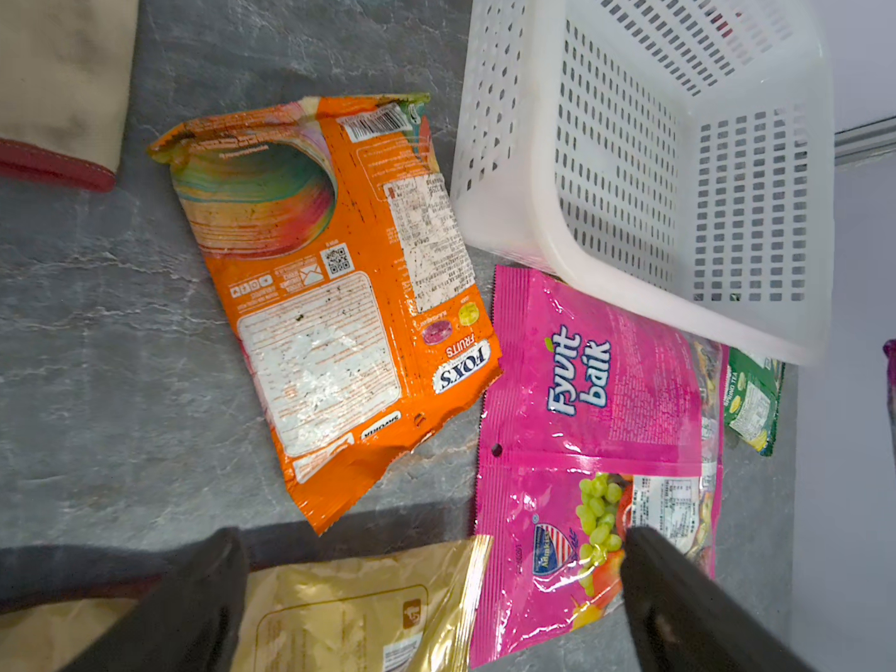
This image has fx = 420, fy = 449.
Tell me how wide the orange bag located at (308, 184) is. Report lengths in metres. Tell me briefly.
Something like 0.118 metres.
